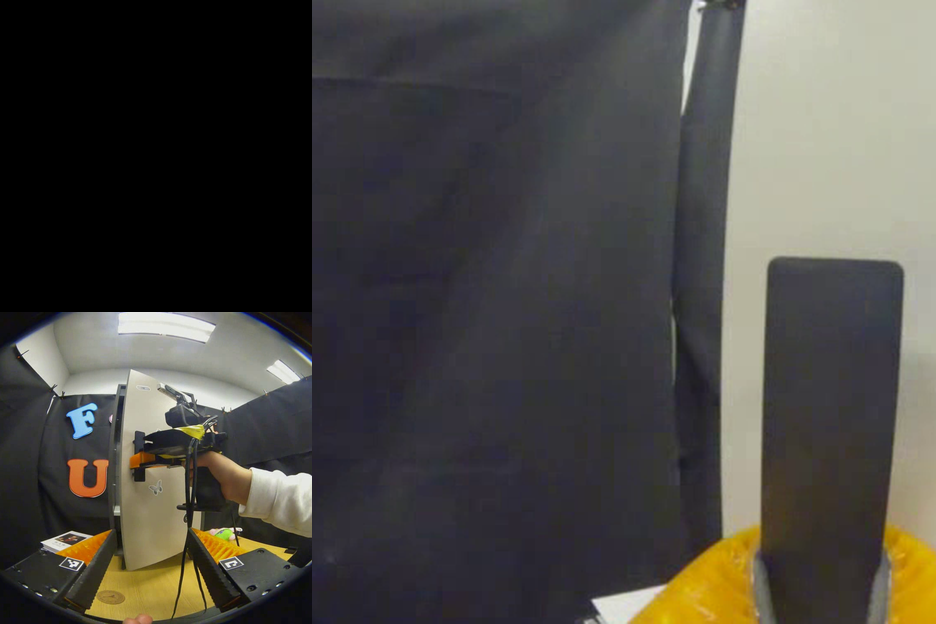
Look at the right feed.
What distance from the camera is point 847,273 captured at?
105 mm

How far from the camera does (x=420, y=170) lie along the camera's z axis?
0.555 meters

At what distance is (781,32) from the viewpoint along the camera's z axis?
0.543 feet

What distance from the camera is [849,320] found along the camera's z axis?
0.346ft

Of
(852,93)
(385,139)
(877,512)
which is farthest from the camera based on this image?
(385,139)

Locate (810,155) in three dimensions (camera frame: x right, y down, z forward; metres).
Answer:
(0.057, -0.058, 0.156)

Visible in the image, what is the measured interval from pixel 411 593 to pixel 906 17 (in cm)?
78.1

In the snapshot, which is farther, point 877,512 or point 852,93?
point 852,93

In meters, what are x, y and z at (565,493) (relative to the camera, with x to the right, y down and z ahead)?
(-0.091, 0.264, 0.660)

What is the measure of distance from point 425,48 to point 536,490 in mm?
619

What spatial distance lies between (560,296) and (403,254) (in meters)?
0.203

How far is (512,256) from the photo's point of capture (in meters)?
0.615

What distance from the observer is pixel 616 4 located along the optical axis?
2.052ft

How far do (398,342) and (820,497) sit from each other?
0.544 m

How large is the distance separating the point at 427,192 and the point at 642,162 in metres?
0.282

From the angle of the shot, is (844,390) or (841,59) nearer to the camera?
(844,390)

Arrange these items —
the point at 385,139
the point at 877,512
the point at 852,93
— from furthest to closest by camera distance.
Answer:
1. the point at 385,139
2. the point at 852,93
3. the point at 877,512

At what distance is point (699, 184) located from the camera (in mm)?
666

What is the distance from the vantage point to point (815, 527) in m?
0.109

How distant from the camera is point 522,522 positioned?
629 mm

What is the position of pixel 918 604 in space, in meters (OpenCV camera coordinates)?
(0.054, 0.070, 0.080)

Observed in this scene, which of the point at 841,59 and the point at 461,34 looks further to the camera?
the point at 461,34

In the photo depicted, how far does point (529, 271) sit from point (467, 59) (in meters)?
0.303
